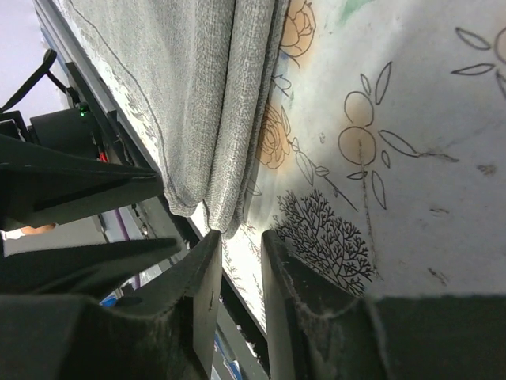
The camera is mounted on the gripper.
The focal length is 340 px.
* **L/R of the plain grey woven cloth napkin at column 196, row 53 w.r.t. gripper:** left
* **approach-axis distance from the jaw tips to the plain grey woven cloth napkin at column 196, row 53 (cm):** 3.0
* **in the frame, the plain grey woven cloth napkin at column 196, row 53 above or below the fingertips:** above
